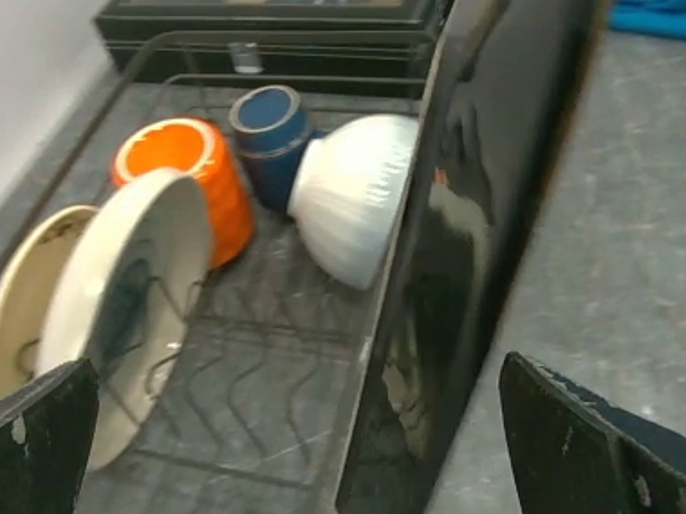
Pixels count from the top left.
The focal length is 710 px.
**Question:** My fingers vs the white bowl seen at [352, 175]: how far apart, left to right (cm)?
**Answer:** Right: 3.2 centimeters

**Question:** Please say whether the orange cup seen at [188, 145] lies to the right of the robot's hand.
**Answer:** No

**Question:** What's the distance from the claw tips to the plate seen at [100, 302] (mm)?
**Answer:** 214 millimeters

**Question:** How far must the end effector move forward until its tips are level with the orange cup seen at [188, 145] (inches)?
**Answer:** 12.6 inches

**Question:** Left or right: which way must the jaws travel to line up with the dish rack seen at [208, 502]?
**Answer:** Left

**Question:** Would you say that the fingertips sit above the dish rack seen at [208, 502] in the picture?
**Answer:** Yes

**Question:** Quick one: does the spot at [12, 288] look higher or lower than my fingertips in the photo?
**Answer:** Higher

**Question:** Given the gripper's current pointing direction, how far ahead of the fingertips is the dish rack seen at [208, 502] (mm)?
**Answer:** 101 millimeters

